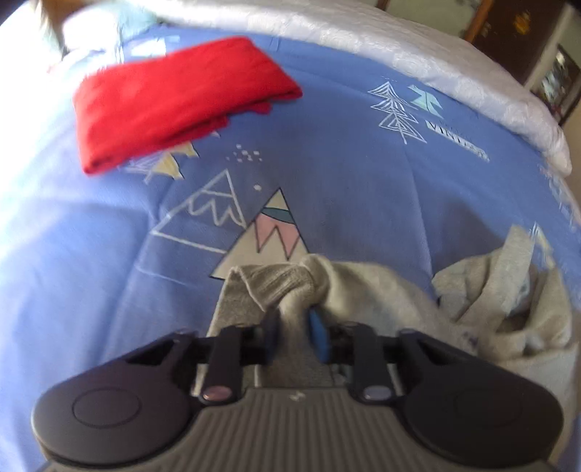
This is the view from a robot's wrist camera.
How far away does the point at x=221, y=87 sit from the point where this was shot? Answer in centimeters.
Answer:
I'd estimate 25.9 centimeters.
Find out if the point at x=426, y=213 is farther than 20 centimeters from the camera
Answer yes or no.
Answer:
yes
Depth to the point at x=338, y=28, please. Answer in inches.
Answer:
Looks like 19.6 inches.
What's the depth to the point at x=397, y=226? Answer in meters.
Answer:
0.254 meters or so.
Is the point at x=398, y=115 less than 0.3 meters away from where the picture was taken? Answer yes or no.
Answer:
no
